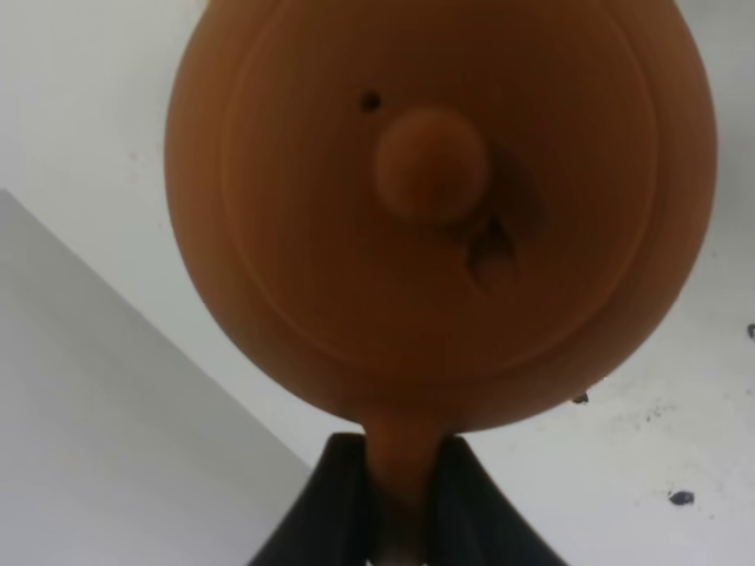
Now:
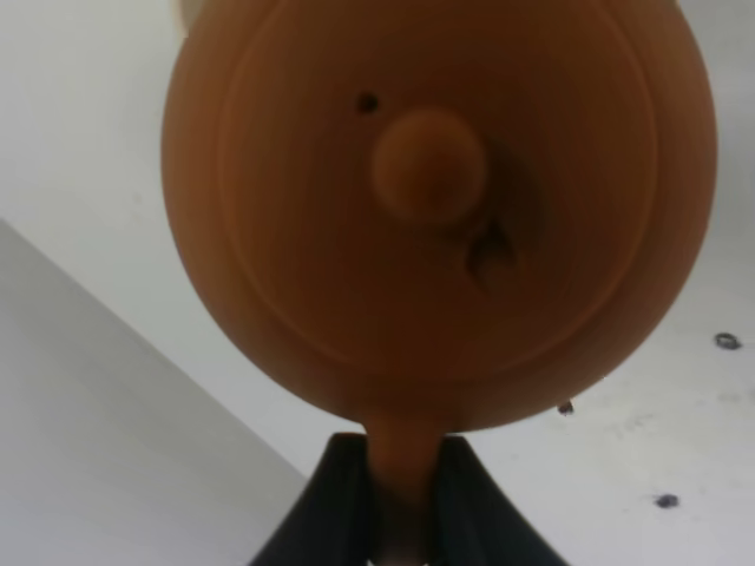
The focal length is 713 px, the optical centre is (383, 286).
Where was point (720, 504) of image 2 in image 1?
[737, 501]
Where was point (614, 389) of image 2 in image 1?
[629, 381]
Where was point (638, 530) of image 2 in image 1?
[650, 526]
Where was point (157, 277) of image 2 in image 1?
[154, 260]
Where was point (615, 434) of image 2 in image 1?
[628, 427]
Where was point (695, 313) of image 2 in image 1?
[719, 301]
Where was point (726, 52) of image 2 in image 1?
out of view
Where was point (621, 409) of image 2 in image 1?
[635, 402]
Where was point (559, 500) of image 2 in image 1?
[568, 494]
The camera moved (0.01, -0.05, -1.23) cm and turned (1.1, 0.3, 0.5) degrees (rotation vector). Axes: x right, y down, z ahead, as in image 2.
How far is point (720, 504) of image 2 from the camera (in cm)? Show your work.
Same point in image 1: (737, 501)
Lens distortion: small
With the camera's turn undone = (737, 501) rotated by (-1.1, -0.3, -0.5) degrees = (736, 512)
Parallax in x = 736 - 720 = 16 px
Pixels from centre = 736 - 383 = 353 px
Depth = (focal length * move right - pixels from centre * move ahead) / parallax = (713 * 0.01 - 353 * (-1.23)) / 16 = (7.13 - (-434.19)) / 16 = 441.32 / 16 = 27.6 cm
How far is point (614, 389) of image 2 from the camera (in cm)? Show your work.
Same point in image 1: (629, 381)
Lens distortion: small
With the camera's turn undone = (629, 381) rotated by (-1.1, -0.3, -0.5) degrees = (626, 393)
Parallax in x = 626 - 614 = 12 px
Pixels from centre = 626 - 383 = 243 px
Depth = (focal length * move right - pixels from centre * move ahead) / parallax = (713 * 0.01 - 243 * (-1.23)) / 12 = (7.13 - (-298.89)) / 12 = 306.02 / 12 = 25.5 cm
